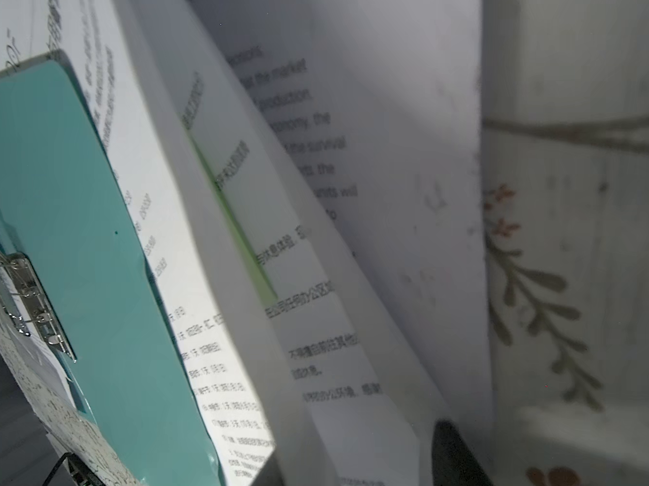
To make the metal clip @ x=52, y=326 as far from the camera as the teal folder @ x=13, y=137, which way would the metal clip @ x=52, y=326 need to move, toward the camera or away from the camera? toward the camera
After flipping this image so top swaps with bottom, is the teal folder @ x=13, y=137 on the right or left? left
Scanning this photo from bottom to top, which of the teal folder @ x=13, y=137 or the metal clip @ x=52, y=326 do you reach last? the teal folder
